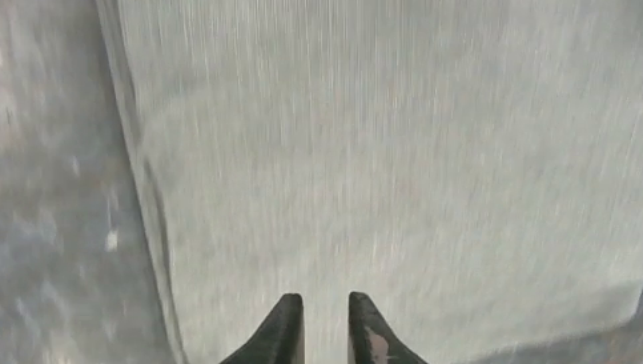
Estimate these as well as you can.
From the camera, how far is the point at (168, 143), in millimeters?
213
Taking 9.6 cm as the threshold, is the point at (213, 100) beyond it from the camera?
yes
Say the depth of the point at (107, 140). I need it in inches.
8.2
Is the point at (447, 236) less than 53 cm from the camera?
yes
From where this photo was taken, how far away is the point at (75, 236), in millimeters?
218
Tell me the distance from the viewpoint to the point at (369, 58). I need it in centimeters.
22.2
